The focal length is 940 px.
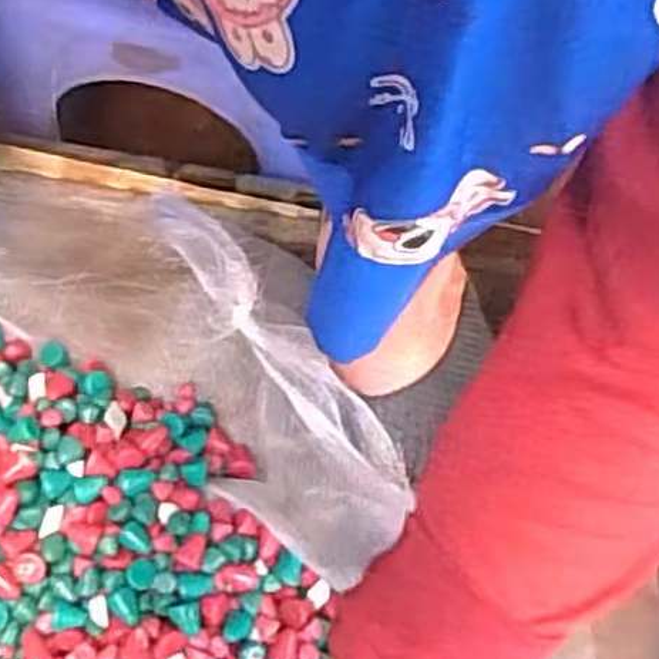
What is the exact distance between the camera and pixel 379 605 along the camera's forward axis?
0.315 m

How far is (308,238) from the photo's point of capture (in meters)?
0.543

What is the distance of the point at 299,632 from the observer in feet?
1.431

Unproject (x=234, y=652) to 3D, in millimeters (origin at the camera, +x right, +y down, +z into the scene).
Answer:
(-45, 150, 429)

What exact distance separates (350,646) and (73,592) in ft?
0.540

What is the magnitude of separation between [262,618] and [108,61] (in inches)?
12.62

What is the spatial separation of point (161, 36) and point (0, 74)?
104 mm

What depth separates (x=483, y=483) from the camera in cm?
30.7

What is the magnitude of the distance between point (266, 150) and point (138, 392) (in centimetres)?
16.2

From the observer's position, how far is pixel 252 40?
200 mm

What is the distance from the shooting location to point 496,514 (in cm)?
30.4

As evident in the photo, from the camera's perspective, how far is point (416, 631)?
0.306 metres

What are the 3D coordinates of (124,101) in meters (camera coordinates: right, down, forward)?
(-0.162, -0.177, 0.732)

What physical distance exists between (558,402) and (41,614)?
0.263 meters

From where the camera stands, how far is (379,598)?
31.7cm

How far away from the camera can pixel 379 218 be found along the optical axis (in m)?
0.238

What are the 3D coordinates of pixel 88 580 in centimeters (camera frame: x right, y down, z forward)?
(-11.1, 11.5, 41.8)
